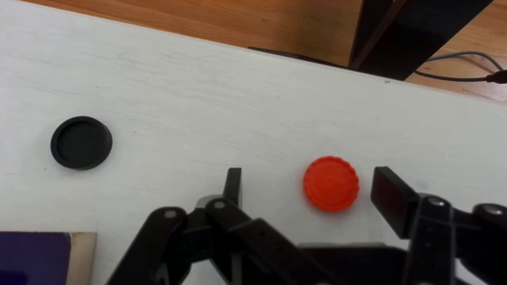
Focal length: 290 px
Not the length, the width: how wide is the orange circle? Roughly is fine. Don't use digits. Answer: Three centimetres.
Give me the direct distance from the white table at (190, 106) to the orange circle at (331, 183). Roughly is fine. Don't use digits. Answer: Ten centimetres.
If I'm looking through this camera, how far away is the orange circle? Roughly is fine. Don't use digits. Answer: Seventeen centimetres.
